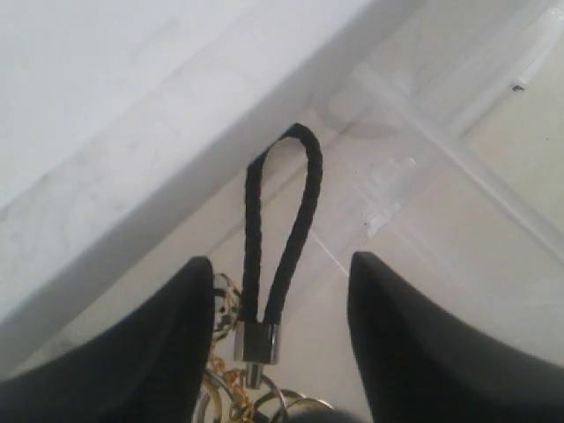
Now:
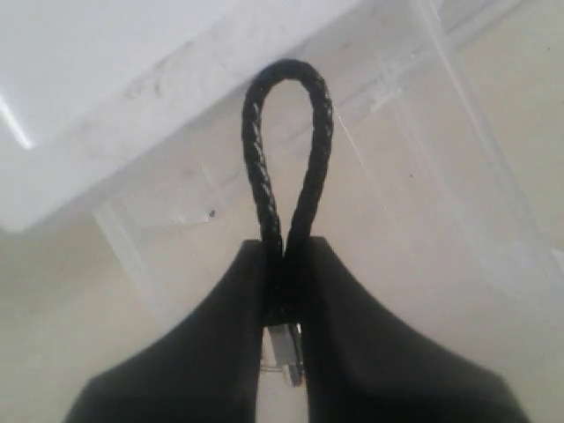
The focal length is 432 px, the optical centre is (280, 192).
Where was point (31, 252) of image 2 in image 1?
out of view
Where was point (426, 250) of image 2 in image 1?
hidden
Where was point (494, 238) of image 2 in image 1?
[549, 336]
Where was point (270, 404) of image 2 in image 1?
out of view
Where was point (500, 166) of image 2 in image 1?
[528, 245]
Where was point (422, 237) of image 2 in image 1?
hidden
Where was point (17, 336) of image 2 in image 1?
out of view
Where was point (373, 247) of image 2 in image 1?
hidden
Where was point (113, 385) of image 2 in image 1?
on the gripper
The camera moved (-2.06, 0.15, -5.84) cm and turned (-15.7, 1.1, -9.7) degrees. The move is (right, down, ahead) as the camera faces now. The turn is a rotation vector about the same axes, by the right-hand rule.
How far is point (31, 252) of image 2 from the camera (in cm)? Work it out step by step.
Same point in image 1: out of view, so can't triangulate
Estimated depth ~ 39.8 cm
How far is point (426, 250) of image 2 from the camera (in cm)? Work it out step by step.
Same point in image 1: hidden, so can't triangulate
Estimated depth ~ 37.0 cm
